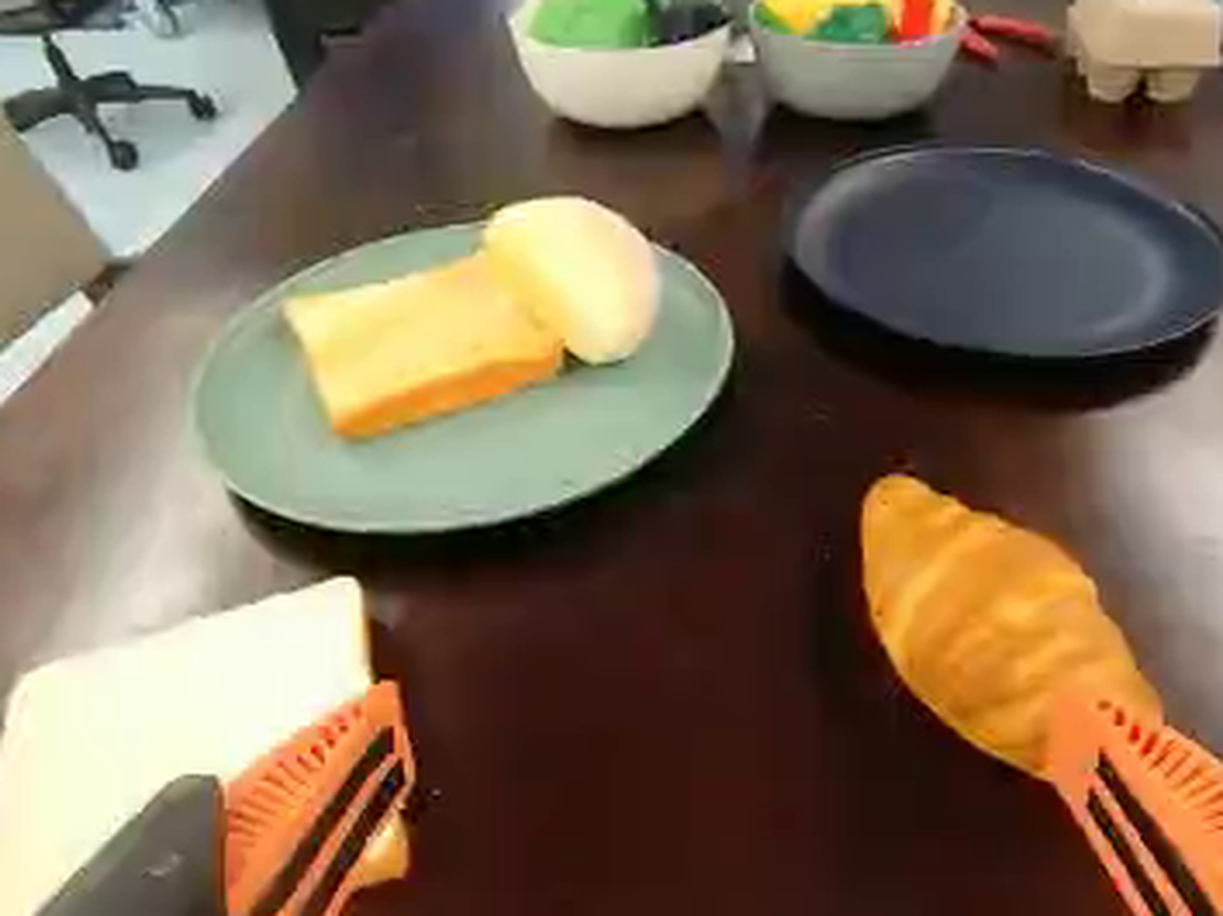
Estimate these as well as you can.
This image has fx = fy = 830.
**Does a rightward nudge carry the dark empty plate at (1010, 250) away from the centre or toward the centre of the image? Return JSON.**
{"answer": "away from the centre"}

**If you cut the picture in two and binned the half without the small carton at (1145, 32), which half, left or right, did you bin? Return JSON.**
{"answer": "left"}

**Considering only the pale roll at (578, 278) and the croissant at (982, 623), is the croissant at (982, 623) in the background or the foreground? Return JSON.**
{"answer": "the foreground"}

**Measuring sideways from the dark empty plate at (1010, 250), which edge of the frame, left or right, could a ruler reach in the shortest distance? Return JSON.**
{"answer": "right"}

